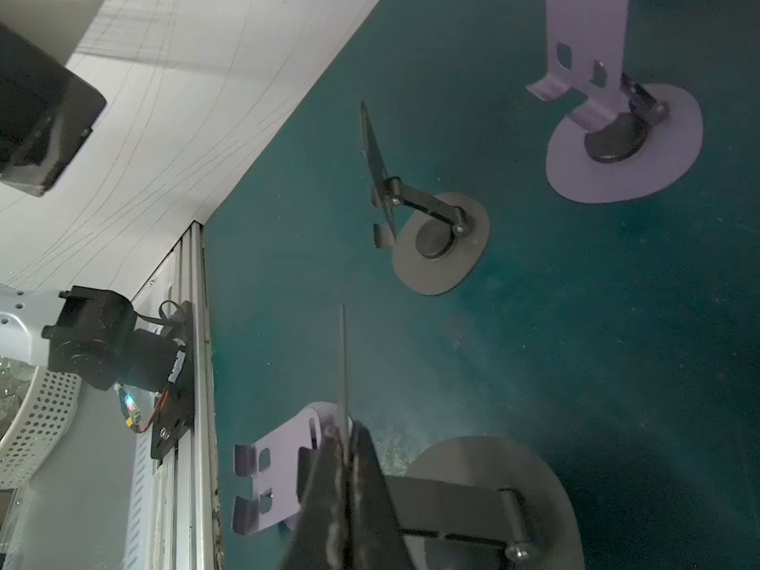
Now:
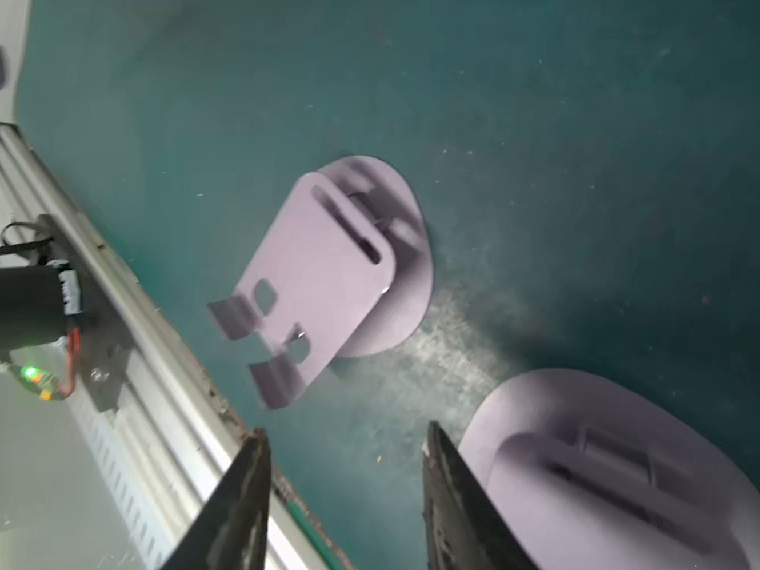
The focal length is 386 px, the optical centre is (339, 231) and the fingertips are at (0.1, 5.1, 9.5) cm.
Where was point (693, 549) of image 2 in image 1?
out of view
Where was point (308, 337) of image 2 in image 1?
[272, 501]
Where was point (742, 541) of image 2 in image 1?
out of view
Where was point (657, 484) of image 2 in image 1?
out of view
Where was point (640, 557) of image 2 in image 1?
out of view
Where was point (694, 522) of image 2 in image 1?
out of view
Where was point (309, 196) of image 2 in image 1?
[307, 421]
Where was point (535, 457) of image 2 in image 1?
out of view
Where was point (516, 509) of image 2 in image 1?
out of view
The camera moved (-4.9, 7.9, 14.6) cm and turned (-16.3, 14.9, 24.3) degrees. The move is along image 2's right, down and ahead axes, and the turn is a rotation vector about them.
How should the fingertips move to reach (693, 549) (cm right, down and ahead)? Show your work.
Same point in image 1: out of view, so can't triangulate
Estimated depth ~ 9.5 cm
Right of the camera ~ 8.7 cm
Down from the camera ~ 7.3 cm
Offset = (right, down, depth) - fingertips = (8.7, 7.3, 9.5) - (0.1, 5.1, 9.5) = (8.6, 2.2, 0.0) cm
Would closing now pinch that exact spot? no
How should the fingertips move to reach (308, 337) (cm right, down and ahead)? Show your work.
Same point in image 1: (272, 501)
Lens distortion: small, but non-square pixels can throw off triangulation
Estimated depth ~ 17.0 cm
Right of the camera ~ -1.4 cm
Down from the camera ~ 4.4 cm
Offset = (right, down, depth) - fingertips = (-1.4, 4.4, 17.0) - (0.1, 5.1, 9.5) = (-1.5, -0.7, 7.5) cm
Would closing now pinch that exact spot? no
